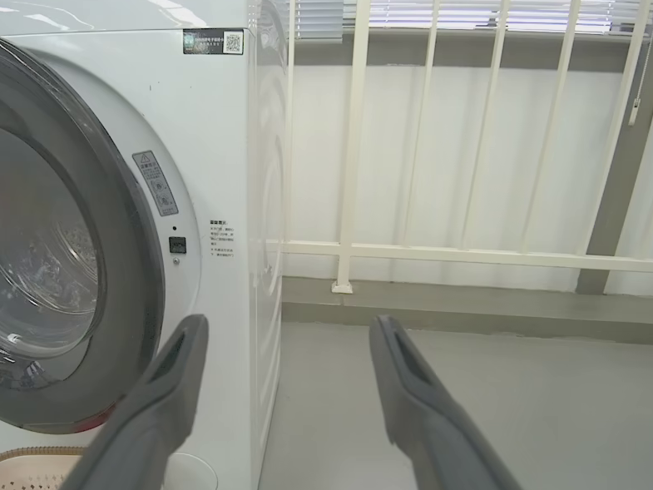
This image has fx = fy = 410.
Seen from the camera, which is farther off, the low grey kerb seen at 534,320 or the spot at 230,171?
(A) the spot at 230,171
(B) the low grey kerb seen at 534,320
(B)

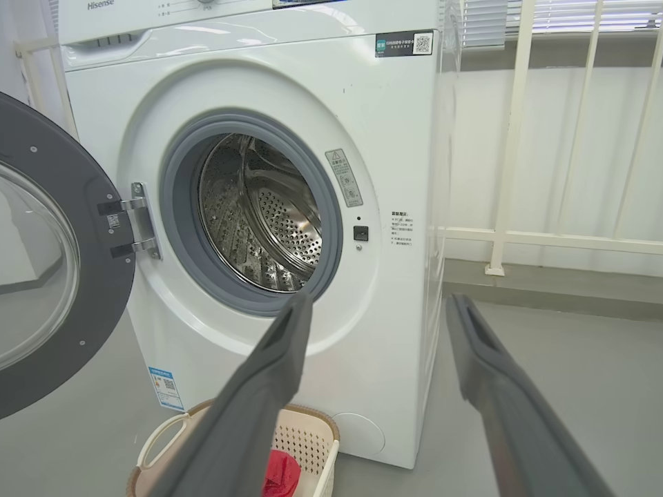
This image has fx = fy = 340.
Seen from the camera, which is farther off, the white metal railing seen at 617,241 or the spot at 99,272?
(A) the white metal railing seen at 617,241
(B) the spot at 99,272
(A)

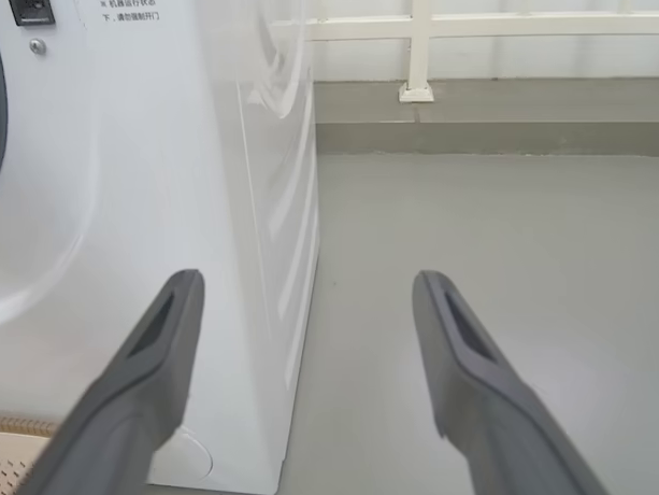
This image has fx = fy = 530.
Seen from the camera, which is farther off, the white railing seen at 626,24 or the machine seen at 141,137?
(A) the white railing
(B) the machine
(A)

